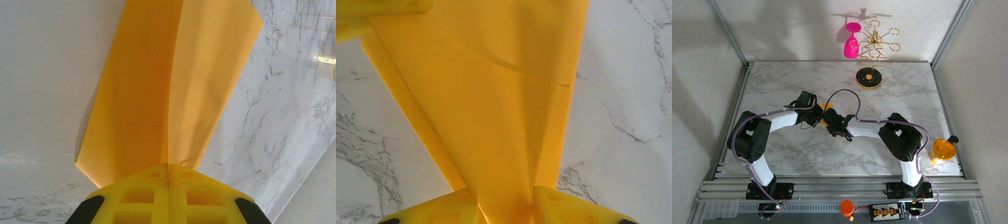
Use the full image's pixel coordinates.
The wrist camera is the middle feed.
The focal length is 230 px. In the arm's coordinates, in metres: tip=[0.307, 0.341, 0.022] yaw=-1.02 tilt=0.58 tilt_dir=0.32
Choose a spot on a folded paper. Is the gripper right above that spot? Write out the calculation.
Folded paper: at (498, 82)
Where the gripper would land: (511, 197)
Gap right in the picture ≈ -0.005 m
Gap up in the picture ≈ 0.047 m
Picture right, in the arm's axes = (cos(yaw), sin(yaw)) = (cos(-1.02), sin(-1.02)) = (0.523, -0.852)
Picture up, in the arm's axes = (-sin(yaw), cos(yaw)) = (0.852, 0.523)
Move = gap right × picture right + gap up × picture up = -0.005 × (0.523, -0.852) + 0.047 × (0.852, 0.523) = (0.037, 0.029) m
Target = tip + move = (0.307, 0.341) + (0.037, 0.029) = (0.344, 0.370) m
Distance to move = √(0.037² + 0.029²) = 0.047 m
Lined up (within 0.02 m)? 0.047 ≥ 0.02, so no
